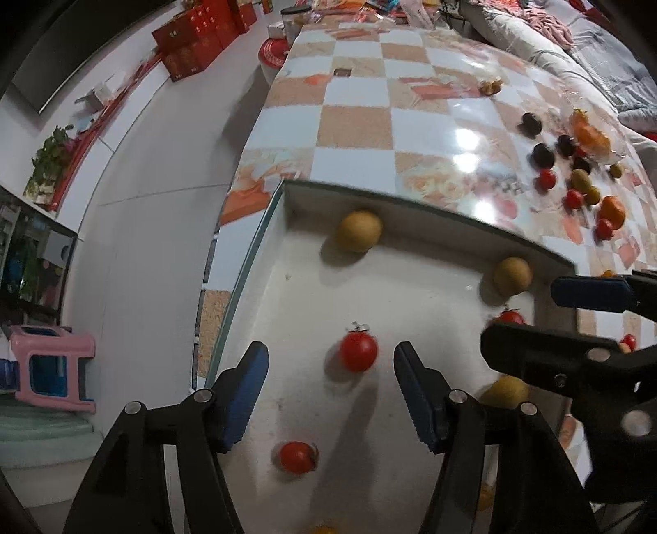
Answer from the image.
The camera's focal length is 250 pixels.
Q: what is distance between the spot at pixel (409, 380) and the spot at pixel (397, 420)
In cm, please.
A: 5.6
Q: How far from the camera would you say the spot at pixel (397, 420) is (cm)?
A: 13.0
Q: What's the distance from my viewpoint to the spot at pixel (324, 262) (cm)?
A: 16.3
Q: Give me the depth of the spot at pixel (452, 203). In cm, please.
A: 17.0
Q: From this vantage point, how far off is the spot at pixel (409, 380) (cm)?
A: 9.4
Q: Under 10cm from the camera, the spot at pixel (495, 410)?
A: Yes
